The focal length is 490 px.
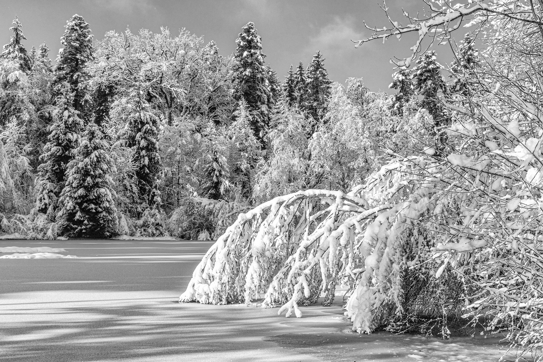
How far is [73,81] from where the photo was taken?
33.7 m

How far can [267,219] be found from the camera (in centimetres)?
623

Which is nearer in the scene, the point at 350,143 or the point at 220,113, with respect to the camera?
the point at 350,143

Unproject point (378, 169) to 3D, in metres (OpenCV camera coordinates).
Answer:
(5.23, -0.55, 23.95)

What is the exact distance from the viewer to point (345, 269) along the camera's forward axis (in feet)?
18.9

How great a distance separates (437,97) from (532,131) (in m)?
0.83

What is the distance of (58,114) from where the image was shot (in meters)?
27.4

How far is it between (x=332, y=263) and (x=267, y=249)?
109cm

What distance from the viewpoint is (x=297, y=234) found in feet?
21.1

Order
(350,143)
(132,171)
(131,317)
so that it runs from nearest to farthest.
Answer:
1. (131,317)
2. (350,143)
3. (132,171)

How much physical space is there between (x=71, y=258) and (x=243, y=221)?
915cm

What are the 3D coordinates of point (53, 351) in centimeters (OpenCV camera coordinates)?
(-191, 149, 429)

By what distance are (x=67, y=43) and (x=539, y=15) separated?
34942mm

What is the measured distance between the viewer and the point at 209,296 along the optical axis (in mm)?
6645

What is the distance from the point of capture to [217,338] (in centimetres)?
483

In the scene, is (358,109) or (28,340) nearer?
(28,340)

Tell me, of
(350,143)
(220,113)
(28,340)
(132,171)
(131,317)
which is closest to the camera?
(28,340)

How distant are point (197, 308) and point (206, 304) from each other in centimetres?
30

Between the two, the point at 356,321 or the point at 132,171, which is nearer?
the point at 356,321

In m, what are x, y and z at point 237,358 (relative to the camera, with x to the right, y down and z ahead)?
(-0.29, 1.49, 4.11)

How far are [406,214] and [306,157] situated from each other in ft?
70.6

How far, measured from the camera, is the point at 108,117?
35375mm

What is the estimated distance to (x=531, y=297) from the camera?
3.32m
